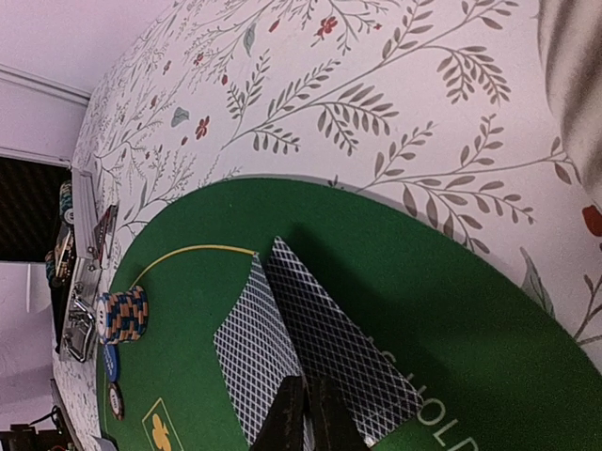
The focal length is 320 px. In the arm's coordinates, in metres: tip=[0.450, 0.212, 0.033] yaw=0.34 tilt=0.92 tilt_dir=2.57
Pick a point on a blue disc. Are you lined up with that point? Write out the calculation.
Blue disc: pixel (109, 351)
Going straight down, the gripper lands at: (344, 374)
Offset right in the picture ≈ -0.257 m
Offset up in the picture ≈ -0.027 m (as if seen from straight overhead; perspective puts the point's pixel above the landing spot)
Picture right, in the arm's axes = (cos(yaw), sin(yaw)) = (cos(0.34), sin(0.34)) = (0.943, 0.333)
Picture up, in the arm's axes = (-sin(yaw), cos(yaw)) = (-0.333, 0.943)
Move = offset right * picture right + offset up * picture up = -0.257 * (0.943, 0.333) + (-0.027) * (-0.333, 0.943) = (-0.233, -0.111) m
New position = tip + move = (0.450, 0.212) + (-0.233, -0.111) = (0.217, 0.101) m
Distance to move = sqrt((-0.233)^2 + (-0.111)^2) = 0.258 m
Lined up (within 0.02 m)? 0.258 >= 0.02, so no
